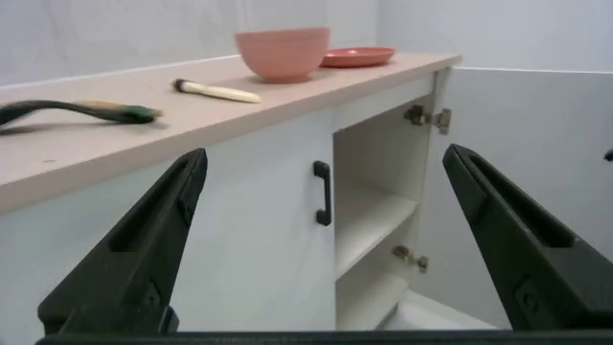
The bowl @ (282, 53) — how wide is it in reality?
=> It's about 0.076 meters across.
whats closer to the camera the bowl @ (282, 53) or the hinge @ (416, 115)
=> The bowl, I think.
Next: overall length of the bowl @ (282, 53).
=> 0.124 meters, roughly.
